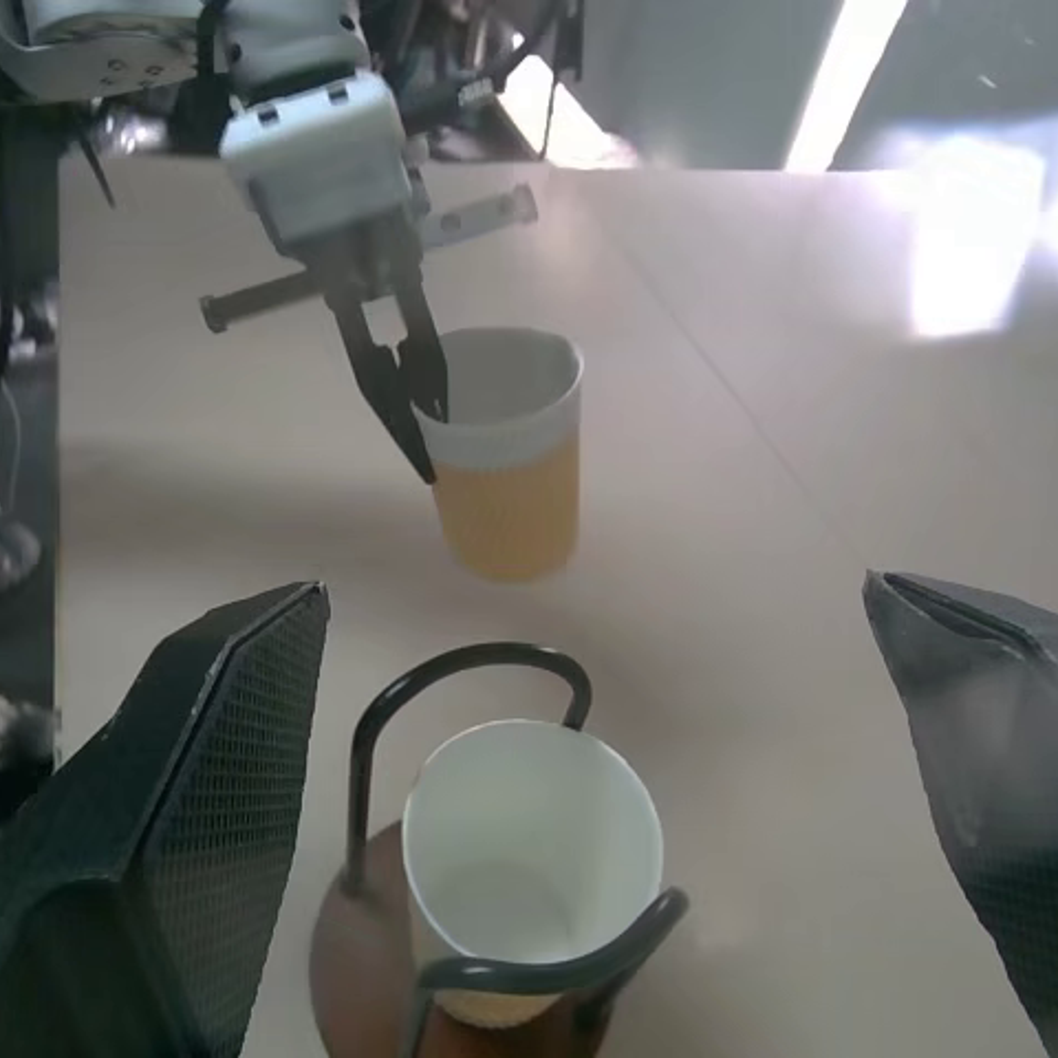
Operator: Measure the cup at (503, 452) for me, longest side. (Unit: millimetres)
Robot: Roughly 96 mm.
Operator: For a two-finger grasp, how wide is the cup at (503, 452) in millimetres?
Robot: About 54 mm, judging by the image.
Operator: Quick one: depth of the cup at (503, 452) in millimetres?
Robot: 298 mm or so.
